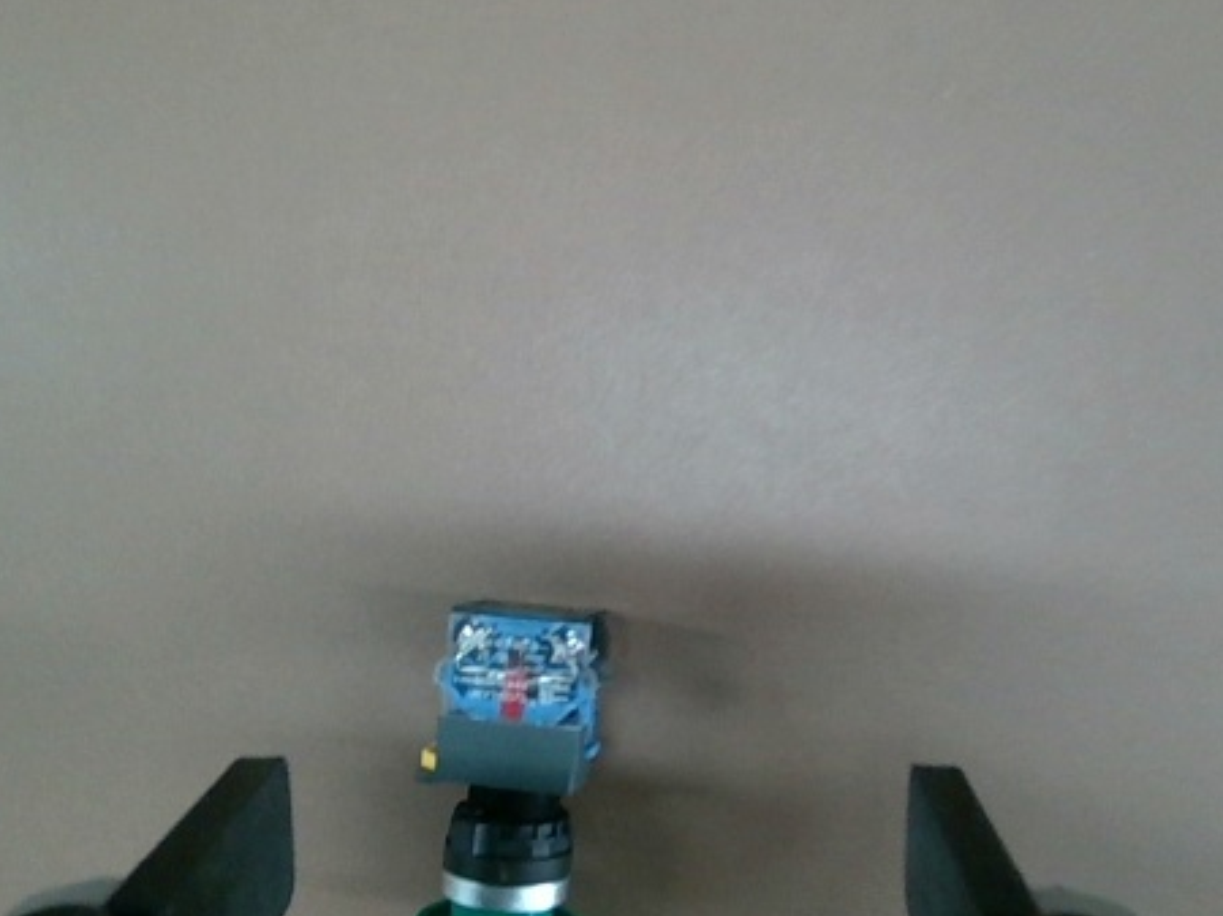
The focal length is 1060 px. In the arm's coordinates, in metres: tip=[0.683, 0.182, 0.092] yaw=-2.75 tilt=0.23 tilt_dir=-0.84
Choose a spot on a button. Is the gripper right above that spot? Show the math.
Button: at (512, 786)
Spot straight below the gripper: (662, 691)
Error right in the picture ~ -0.031 m
Error up in the picture ~ -0.017 m
Picture right, in the arm's axes = (cos(yaw), sin(yaw)) = (cos(-2.75), sin(-2.75)) = (-0.924, -0.382)
Picture up, in the arm's axes = (-sin(yaw), cos(yaw)) = (0.382, -0.924)
Move = error right * picture right + error up * picture up = -0.031 * (-0.924, -0.382) + (-0.017) * (0.382, -0.924) = (0.022, 0.028) m
New position = tip + move = (0.683, 0.182) + (0.022, 0.028) = (0.705, 0.210) m
Distance to move = sqrt(0.022**2 + 0.028**2) = 0.036 m
Lined up (within 0.02 m)? 0.036 >= 0.02, so no
